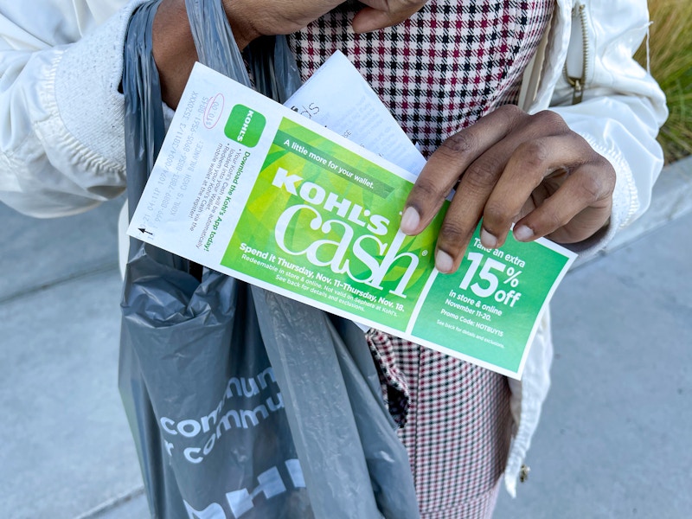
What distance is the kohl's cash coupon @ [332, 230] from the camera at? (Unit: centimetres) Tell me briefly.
Looks like 47.6 cm.
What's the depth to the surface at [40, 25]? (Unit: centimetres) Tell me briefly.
Roughly 51.7 cm.
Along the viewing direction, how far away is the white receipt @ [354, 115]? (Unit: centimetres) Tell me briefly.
47.7 cm.
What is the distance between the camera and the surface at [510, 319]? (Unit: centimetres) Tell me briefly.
Its depth is about 52.7 cm.
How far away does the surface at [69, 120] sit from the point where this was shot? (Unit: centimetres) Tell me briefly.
The camera is 48.1 cm from the surface at [69, 120].
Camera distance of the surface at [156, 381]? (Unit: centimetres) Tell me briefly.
The surface at [156, 381] sits about 50.6 cm away.
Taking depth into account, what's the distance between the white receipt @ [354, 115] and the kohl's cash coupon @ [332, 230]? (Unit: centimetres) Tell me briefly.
I'd say 5.7 cm.
